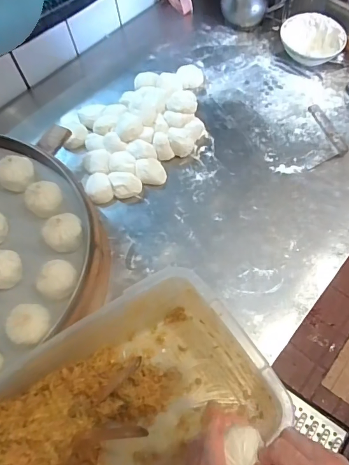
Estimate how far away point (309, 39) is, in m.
0.911
